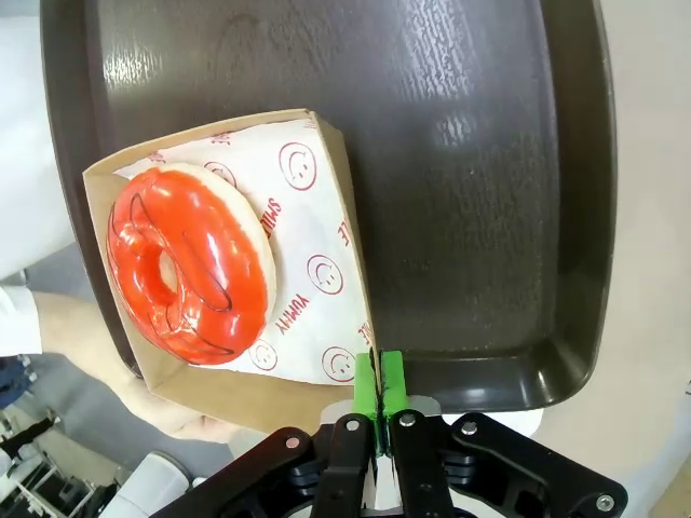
Prompt: The red-glazed donut at 190,262 is how far from the camera? [centimetres] Answer in JSON.
Response: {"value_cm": 13.5}

Prompt: What's the camera's distance to the surface at 443,185? [centimetres] Answer in JSON.
Response: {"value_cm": 20.5}

Prompt: Okay, how far behind the surface at 157,308 does the surface at 523,416 sit? [centimetres] Answer in JSON.
Response: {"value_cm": 29.7}

Prompt: need distance the red-glazed donut at 190,262 to the surface at 358,485
[centimetres] Answer in JSON.
Response: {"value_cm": 9.5}

Prompt: Does the surface at 311,103 fall at a range of less than 30 cm from the camera? Answer in JSON.
Response: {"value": true}

Prompt: what is distance of the surface at 573,482 to the camera
[centimetres] Answer in JSON.
Response: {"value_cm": 7.0}

